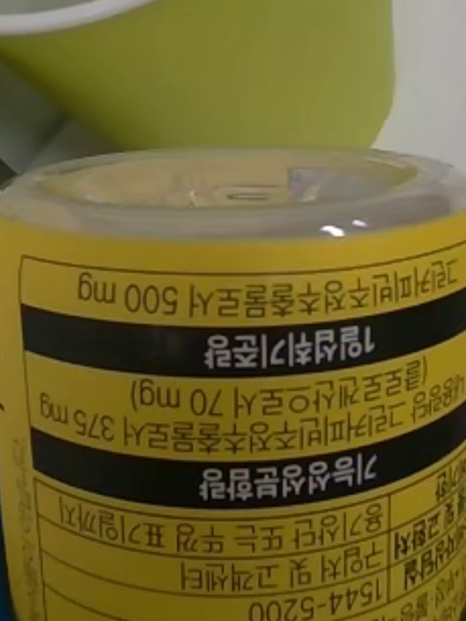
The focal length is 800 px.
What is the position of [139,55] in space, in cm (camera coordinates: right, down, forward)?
(-2.9, -8.0, 24.3)

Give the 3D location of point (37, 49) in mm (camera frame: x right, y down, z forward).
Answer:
(-60, -80, 238)

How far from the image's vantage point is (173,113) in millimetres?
288

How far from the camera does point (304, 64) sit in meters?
0.292

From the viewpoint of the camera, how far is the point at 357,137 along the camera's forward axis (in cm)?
39.0

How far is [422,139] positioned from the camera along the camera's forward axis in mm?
419

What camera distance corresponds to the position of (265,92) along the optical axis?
0.957 ft

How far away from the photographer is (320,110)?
0.330 m

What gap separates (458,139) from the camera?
1.353ft

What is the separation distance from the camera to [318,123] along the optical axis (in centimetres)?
34.1

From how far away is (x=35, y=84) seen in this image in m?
0.286
